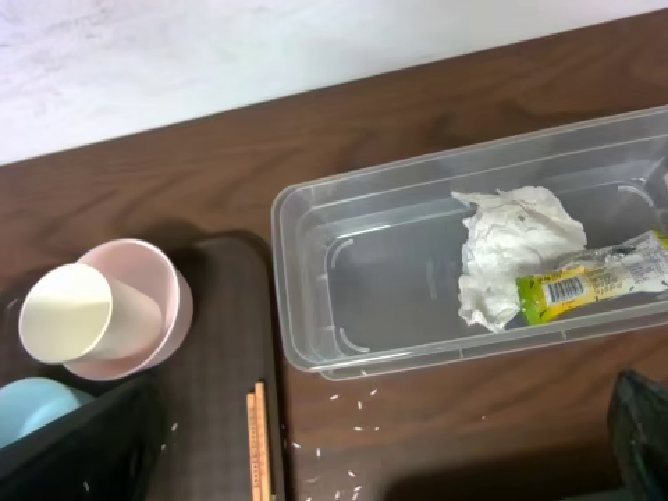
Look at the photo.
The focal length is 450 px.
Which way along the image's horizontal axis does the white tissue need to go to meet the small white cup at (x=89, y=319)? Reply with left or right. left
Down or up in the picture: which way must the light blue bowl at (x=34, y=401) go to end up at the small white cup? up
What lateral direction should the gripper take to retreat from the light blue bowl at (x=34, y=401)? right
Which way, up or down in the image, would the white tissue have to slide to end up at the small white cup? down
